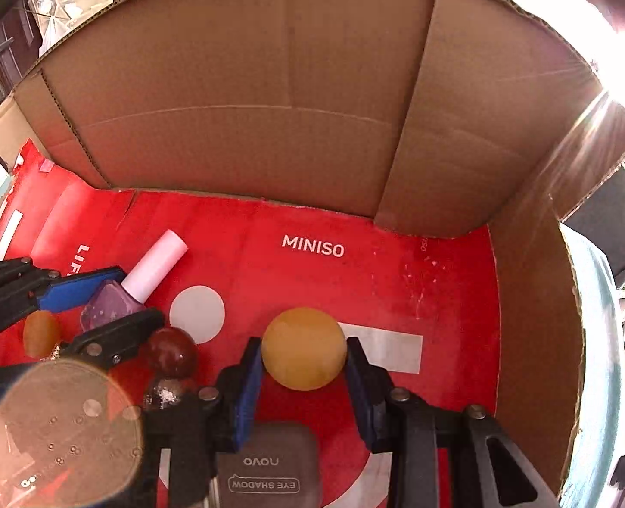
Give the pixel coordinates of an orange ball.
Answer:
[41,334]

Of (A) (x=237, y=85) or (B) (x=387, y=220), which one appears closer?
(A) (x=237, y=85)

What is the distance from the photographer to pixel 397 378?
11.9cm

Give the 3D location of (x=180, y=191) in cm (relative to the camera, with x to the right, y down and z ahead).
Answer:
(-9.3, -4.6, 16.8)

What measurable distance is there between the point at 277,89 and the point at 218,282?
103 millimetres

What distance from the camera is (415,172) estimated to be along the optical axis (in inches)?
4.59

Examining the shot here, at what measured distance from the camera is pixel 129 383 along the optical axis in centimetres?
10.7

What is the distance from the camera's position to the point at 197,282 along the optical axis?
5.46 inches

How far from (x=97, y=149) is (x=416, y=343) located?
0.25 metres

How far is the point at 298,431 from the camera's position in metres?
0.09

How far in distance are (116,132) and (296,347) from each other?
0.557 feet

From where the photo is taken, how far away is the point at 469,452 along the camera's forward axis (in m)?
0.05

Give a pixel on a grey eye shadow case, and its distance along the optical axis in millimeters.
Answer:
(265, 470), 80 millimeters

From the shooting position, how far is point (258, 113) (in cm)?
10.7

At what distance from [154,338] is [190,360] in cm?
2.0

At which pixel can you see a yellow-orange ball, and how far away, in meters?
(304,348), 0.109 meters

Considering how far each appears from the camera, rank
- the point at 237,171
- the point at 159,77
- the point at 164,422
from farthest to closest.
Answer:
the point at 237,171 > the point at 159,77 > the point at 164,422

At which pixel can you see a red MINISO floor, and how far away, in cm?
(388, 280), 14.3 cm

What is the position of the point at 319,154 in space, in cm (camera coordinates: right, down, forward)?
(0.4, -4.9, 12.3)

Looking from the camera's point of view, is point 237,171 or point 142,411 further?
point 237,171

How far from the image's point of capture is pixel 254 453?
8.4 cm
